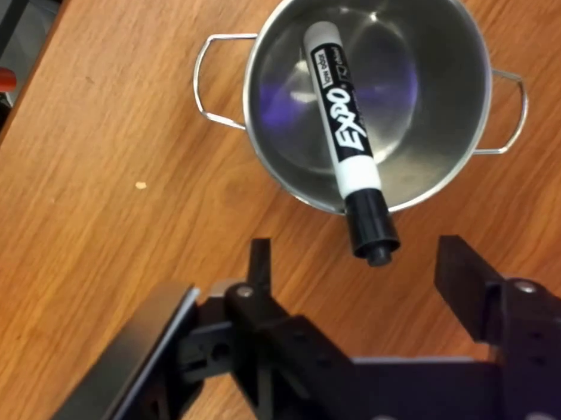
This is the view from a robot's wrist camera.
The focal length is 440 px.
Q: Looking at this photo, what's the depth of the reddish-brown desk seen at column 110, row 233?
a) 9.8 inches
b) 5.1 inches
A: a
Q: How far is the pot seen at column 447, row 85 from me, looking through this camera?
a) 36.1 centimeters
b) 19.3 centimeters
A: b
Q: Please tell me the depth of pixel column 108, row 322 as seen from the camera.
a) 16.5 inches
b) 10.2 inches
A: b
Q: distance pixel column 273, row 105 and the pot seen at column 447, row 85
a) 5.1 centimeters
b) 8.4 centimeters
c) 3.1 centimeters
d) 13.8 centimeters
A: b
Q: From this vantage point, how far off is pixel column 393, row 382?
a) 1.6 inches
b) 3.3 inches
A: b
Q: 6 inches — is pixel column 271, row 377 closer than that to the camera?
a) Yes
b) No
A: a
